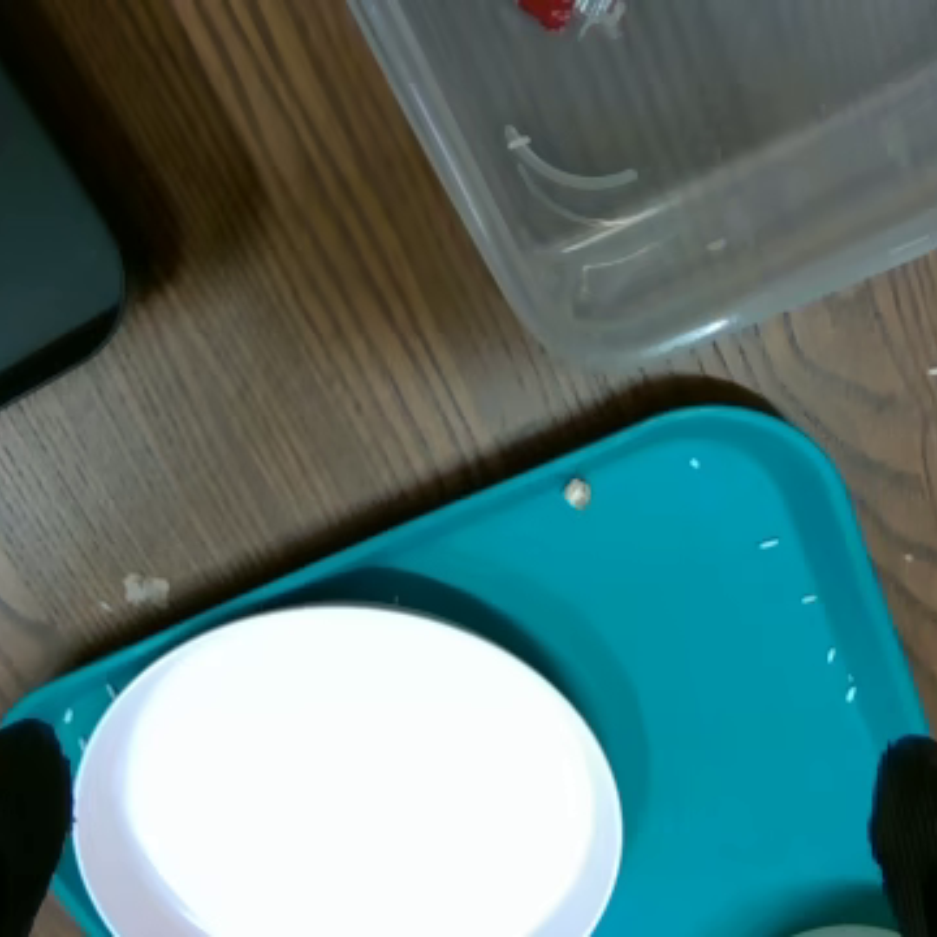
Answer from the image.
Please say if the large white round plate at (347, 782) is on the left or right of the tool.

Left.

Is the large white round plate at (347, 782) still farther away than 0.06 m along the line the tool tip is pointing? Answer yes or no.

Yes.

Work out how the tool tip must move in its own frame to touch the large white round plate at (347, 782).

0.045 m left, 0.159 m down, 0.150 m forward.

